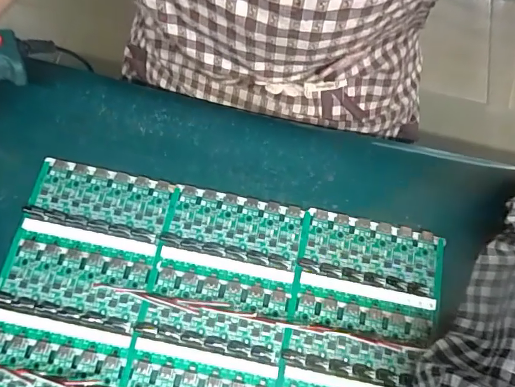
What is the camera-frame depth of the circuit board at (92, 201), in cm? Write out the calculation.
Edges: (34, 186), (167, 215)
Actual span across the view ≈ 10.1 cm
Span in the image = √((167 − 34)² + (215 − 186)²) = 136 px
Focal length ≈ 420 px
Depth = focal length × actual span ÷ span in the image = 420 × 10.1 ÷ 136 = 31.2 cm
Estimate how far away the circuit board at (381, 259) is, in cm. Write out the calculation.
Edges: (305, 246), (441, 273)
Actual span across the view ≈ 10.2 cm
Span in the image = √((441 − 305)² + (273 − 246)²) = 139 px
Depth = focal length × actual span ÷ span in the image = 420 × 10.2 ÷ 139 = 30.8 cm
